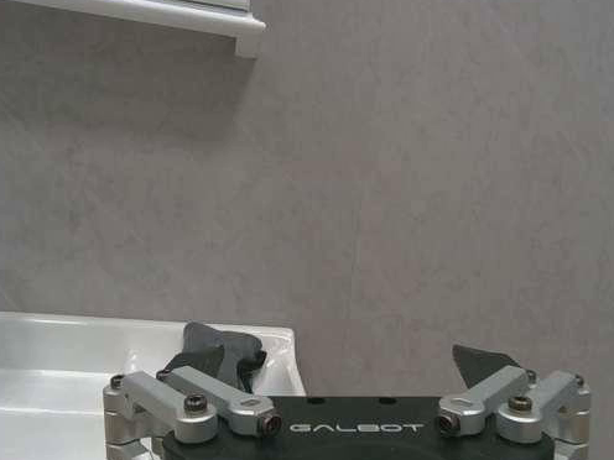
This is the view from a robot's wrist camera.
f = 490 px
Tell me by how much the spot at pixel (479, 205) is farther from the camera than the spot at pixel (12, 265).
Approx. 106 mm
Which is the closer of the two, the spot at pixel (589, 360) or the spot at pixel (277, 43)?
The spot at pixel (277, 43)
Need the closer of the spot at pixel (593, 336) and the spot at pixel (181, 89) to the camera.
The spot at pixel (181, 89)
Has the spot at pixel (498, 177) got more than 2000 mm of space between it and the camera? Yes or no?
No
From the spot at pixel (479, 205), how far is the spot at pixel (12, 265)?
Approx. 662 mm
